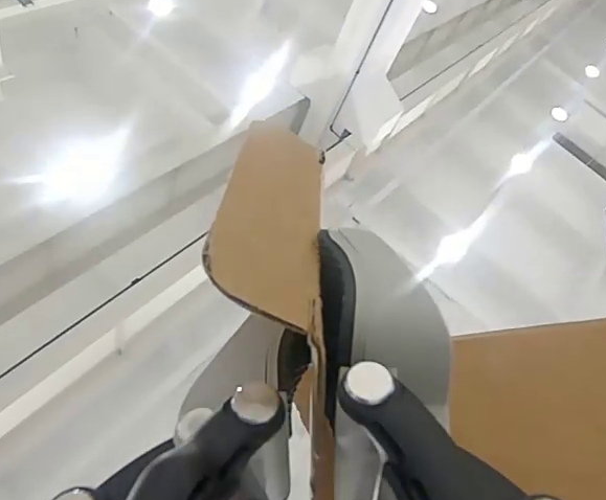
Query: Can you tell me which is farther away, point (7,310) or point (198,109)?
Result: Probably point (198,109).
Query: So how far away from us is point (539,254) in this picture?
Result: The depth is 4.97m.
Query: What's the z-distance of point (294,96) from the camera?
Result: Point (294,96) sits about 5.36m away.
Query: How far away from the viewer does point (139,29) sit?
Result: Roughly 4.99m from the viewpoint.
Query: Find the distance between point (201,332) and the camera.
Result: It's roughly 4.38m from the lens.
Query: So how far away from us is point (540,260) in this picture?
Result: The camera is 4.93m from point (540,260).
